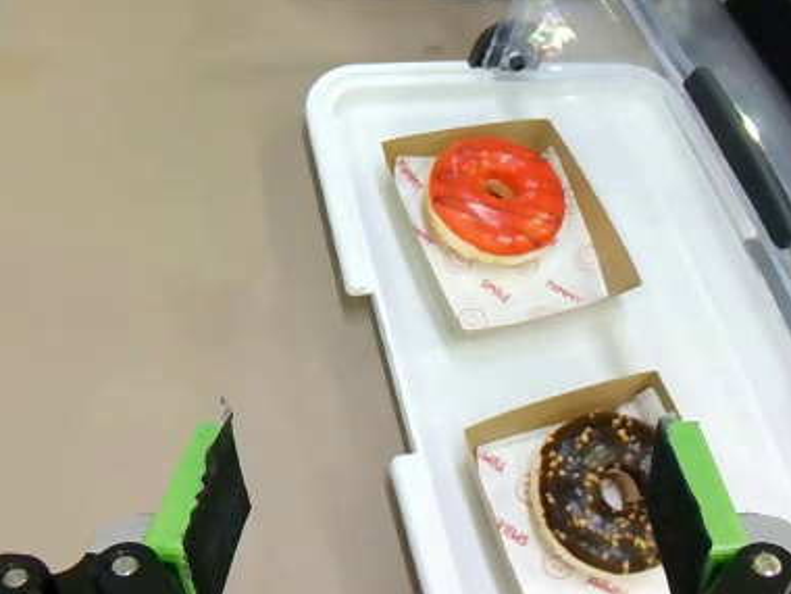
Prompt: If the robot grabbed at the view's centre and missed the chocolate donut at (592, 451), on which side of the chocolate donut at (592, 451) did that attempt land, left or right?
Response: Left.

Prompt: Should a rope on the chocolate donut at (592, 451) be pulled leftwards to centre it in the frame?
Response: Yes.

